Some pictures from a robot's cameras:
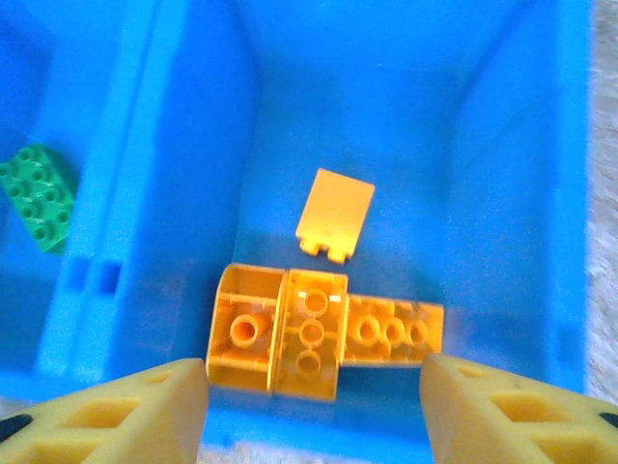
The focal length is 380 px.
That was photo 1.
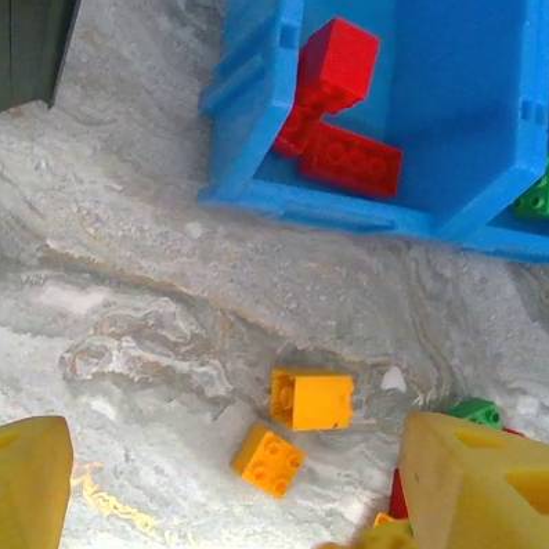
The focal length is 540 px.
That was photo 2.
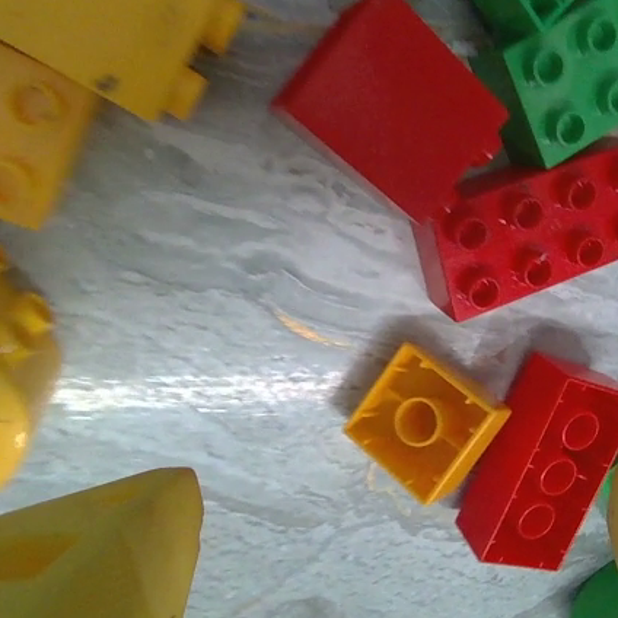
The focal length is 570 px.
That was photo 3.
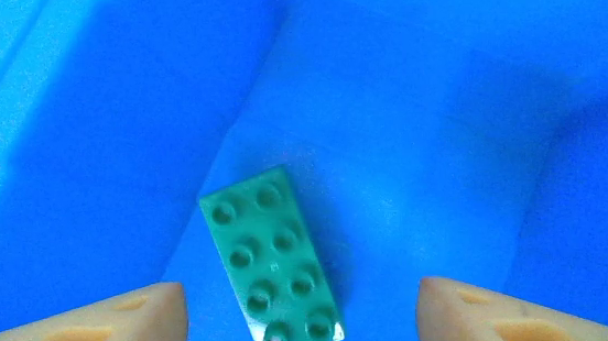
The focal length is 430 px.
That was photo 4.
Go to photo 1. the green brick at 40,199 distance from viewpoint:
22 cm
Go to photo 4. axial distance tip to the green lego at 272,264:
5 cm
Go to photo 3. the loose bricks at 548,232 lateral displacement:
right by 4 cm
